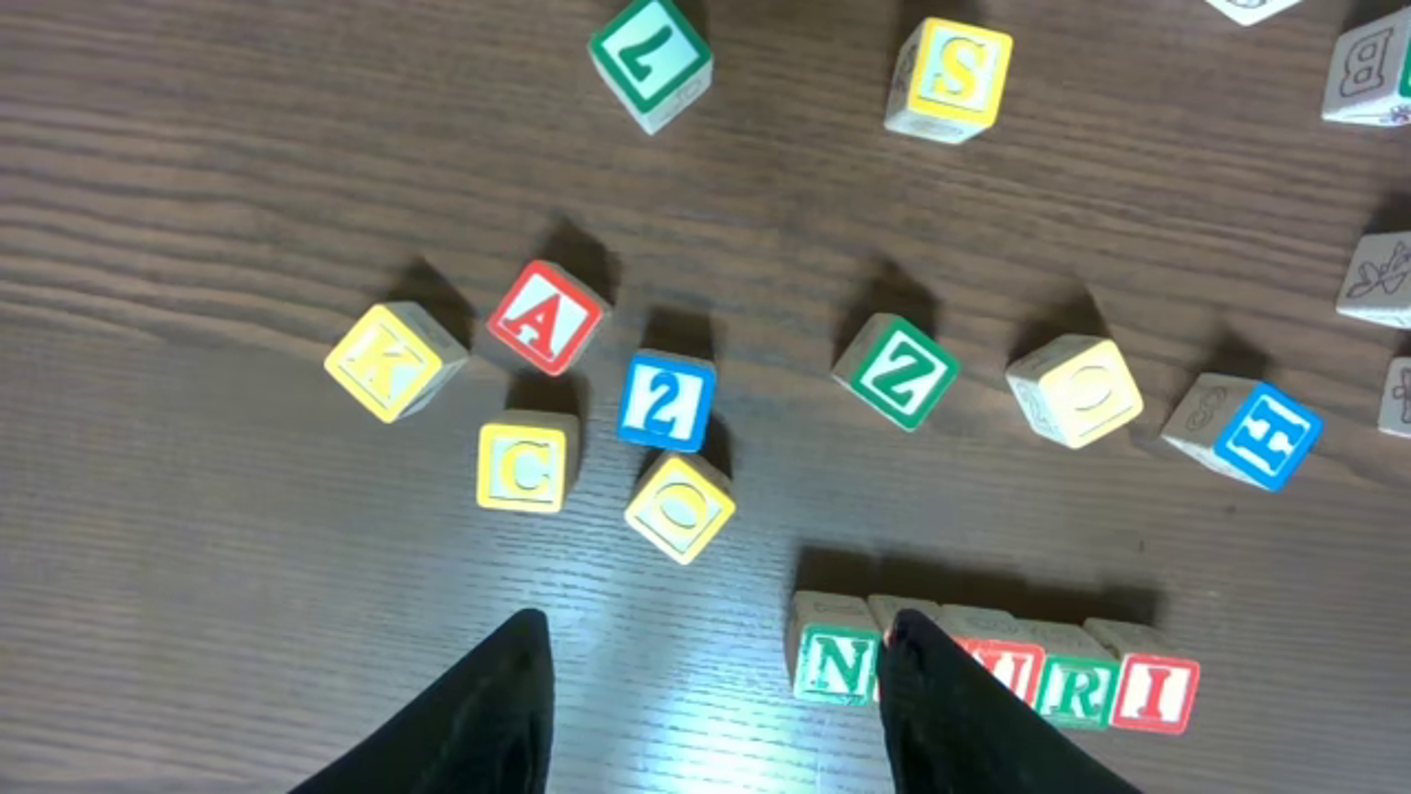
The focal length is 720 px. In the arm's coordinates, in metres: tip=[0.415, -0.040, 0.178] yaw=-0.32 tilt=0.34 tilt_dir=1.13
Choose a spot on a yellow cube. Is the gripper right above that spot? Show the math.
Yellow cube: pixel (684, 506)
Where the gripper would land: (689, 443)
Gap right in the picture ≈ -0.001 m
Gap up in the picture ≈ -0.022 m
Picture right, in the arm's axes = (cos(yaw), sin(yaw)) = (cos(-0.32), sin(-0.32)) = (0.949, -0.315)
Picture up, in the arm's axes = (-sin(yaw), cos(yaw)) = (0.315, 0.949)
Move = gap right × picture right + gap up × picture up = -0.001 × (0.949, -0.315) + (-0.022) × (0.315, 0.949) = (-0.008, -0.021) m
New position = tip + move = (0.415, -0.040) + (-0.008, -0.021) = (0.407, -0.061) m
Length of the move = √((-0.008)² + (-0.021)²) = 0.022 m
Lined up (within 0.02 m)? 0.022 ≥ 0.02, so no
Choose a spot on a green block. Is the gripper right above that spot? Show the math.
Green block: pixel (898, 371)
Where the gripper would land: (689, 443)
Gap right in the picture ≈ 0.072 m
Gap up in the picture ≈ 0.026 m
Picture right, in the arm's axes = (cos(yaw), sin(yaw)) = (cos(-0.32), sin(-0.32)) = (0.949, -0.315)
Picture up, in the arm's axes = (-sin(yaw), cos(yaw)) = (0.315, 0.949)
Move = gap right × picture right + gap up × picture up = 0.072 × (0.949, -0.315) + 0.026 × (0.315, 0.949) = (0.077, 0.002) m
New position = tip + move = (0.415, -0.040) + (0.077, 0.002) = (0.492, -0.038) m
Length of the move = √(0.077² + 0.002²) = 0.077 m
Lined up (within 0.02 m)? 0.077 ≥ 0.02, so no
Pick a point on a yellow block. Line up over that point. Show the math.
Yellow block: pixel (521, 470)
Where the gripper would land: (689, 443)
Gap right in the picture ≈ -0.058 m
Gap up in the picture ≈ -0.010 m
Picture right, in the arm's axes = (cos(yaw), sin(yaw)) = (cos(-0.32), sin(-0.32)) = (0.949, -0.315)
Picture up, in the arm's axes = (-sin(yaw), cos(yaw)) = (0.315, 0.949)
Move = gap right × picture right + gap up × picture up = -0.058 × (0.949, -0.315) + (-0.010) × (0.315, 0.949) = (-0.058, 0.009) m
New position = tip + move = (0.415, -0.040) + (-0.058, 0.009) = (0.357, -0.031) m
Length of the move = √((-0.058)² + 0.009²) = 0.059 m
Lined up already (within 0.02 m)? 0.059 ≥ 0.02, so no
